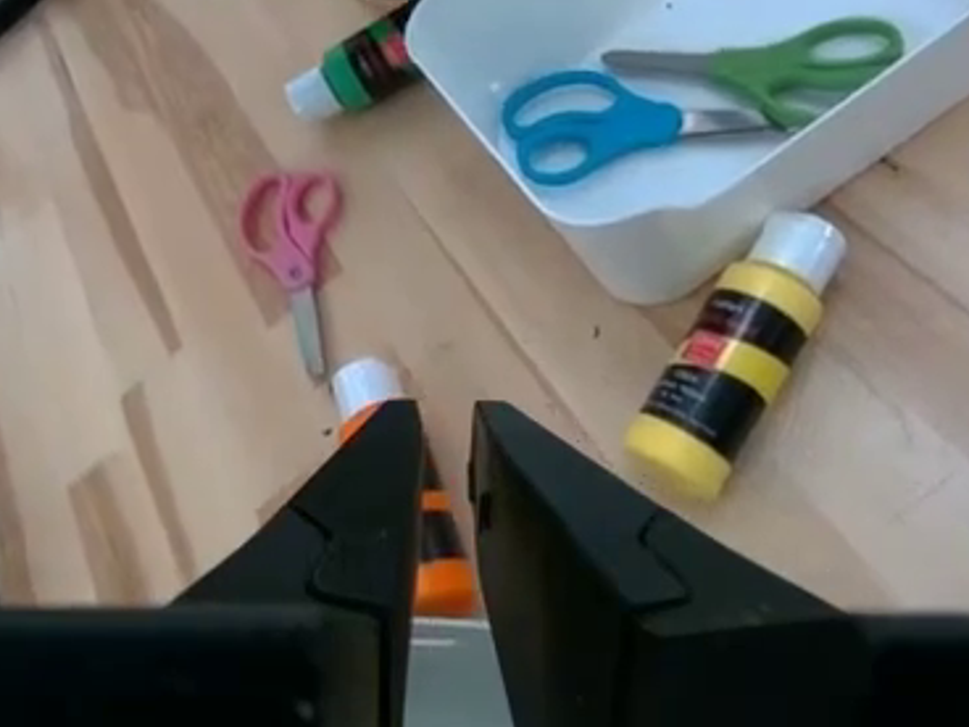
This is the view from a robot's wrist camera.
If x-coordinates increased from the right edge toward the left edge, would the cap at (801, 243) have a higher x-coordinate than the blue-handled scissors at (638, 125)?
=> no
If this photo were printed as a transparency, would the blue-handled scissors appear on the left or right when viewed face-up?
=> right
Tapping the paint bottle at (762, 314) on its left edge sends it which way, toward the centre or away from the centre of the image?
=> away from the centre
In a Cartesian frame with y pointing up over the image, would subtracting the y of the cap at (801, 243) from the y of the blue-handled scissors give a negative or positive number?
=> positive
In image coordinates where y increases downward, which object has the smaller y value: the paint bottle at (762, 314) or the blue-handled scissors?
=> the blue-handled scissors
